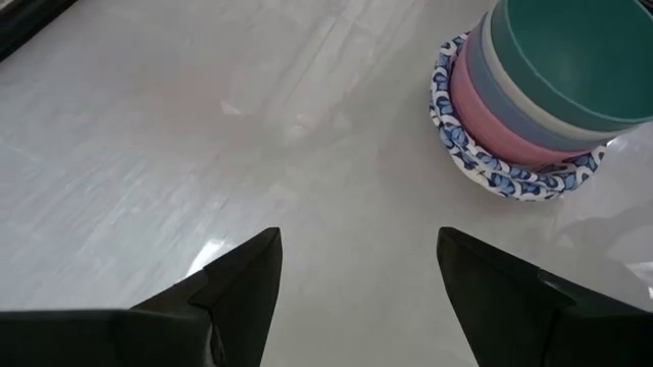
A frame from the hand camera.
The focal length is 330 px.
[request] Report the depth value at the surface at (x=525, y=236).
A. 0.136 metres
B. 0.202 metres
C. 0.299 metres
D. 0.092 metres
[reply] C
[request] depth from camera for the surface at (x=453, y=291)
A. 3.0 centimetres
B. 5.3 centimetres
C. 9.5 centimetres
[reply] C
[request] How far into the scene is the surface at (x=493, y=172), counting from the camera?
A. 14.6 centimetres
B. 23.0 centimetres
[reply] B
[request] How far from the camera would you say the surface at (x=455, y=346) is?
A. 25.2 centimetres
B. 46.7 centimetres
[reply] A
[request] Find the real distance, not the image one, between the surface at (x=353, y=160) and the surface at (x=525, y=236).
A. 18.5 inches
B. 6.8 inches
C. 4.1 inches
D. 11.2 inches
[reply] B
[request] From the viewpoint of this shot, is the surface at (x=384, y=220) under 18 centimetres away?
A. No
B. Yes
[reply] A
